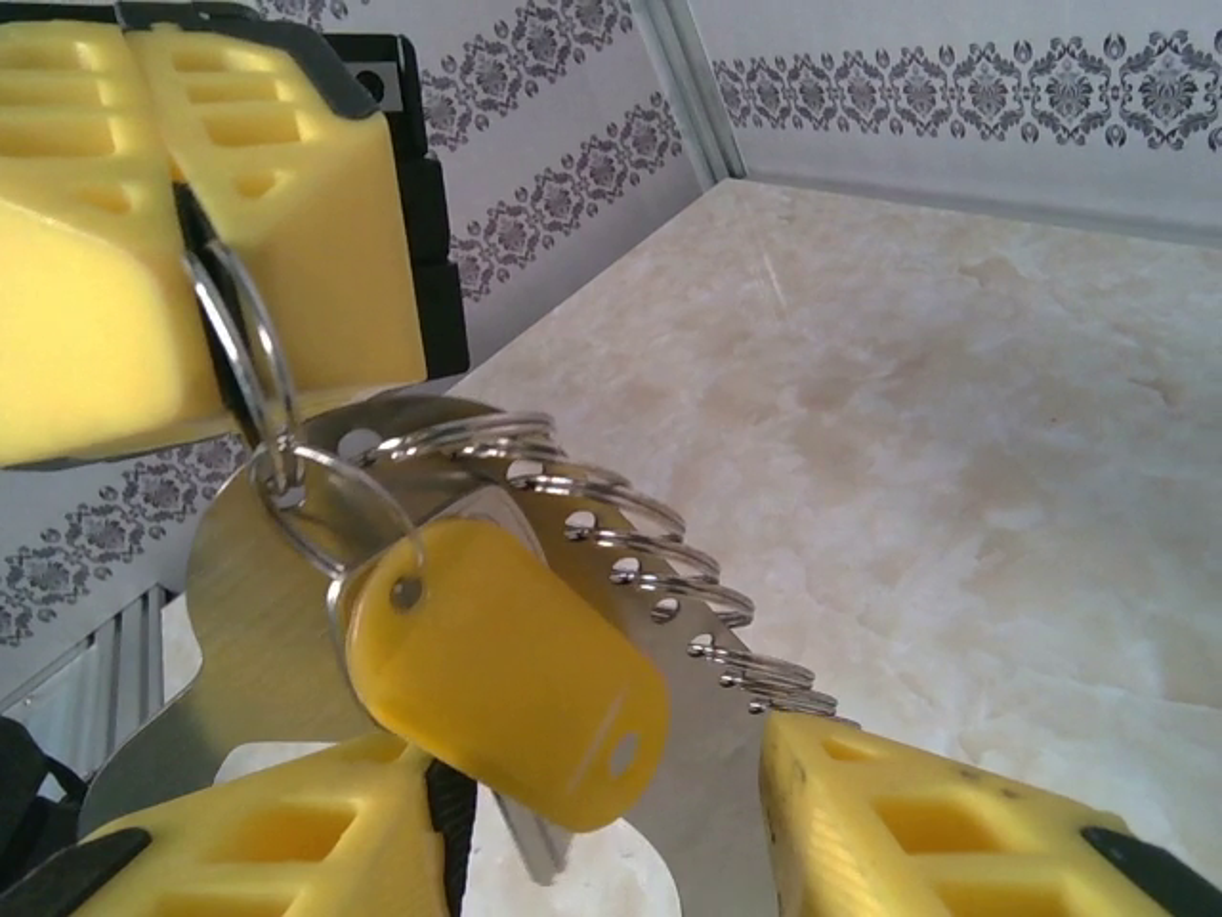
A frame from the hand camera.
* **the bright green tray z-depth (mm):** no bright green tray in view
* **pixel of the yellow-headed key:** (506, 669)
